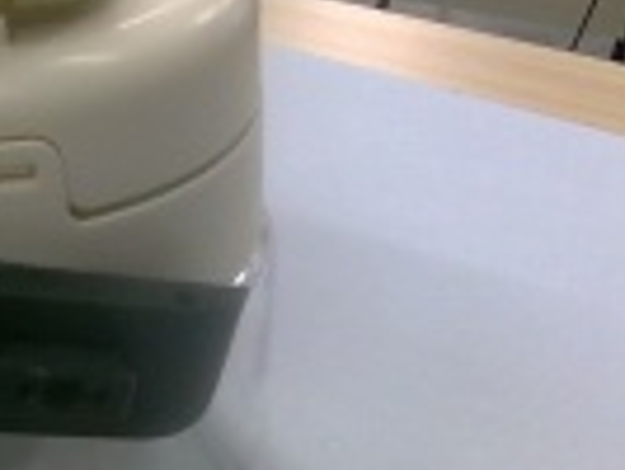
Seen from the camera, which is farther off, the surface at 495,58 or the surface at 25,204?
The surface at 495,58
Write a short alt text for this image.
A blurry close-up of a cream and dark grey plastic object at the left, beside a pale surface with a light wood edge.
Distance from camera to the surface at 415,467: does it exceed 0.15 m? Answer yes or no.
Yes
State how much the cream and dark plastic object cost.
Can't tell its price from a photo.
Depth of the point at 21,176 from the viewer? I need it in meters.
0.128 m
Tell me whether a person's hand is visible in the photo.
No, there is no hand in view.
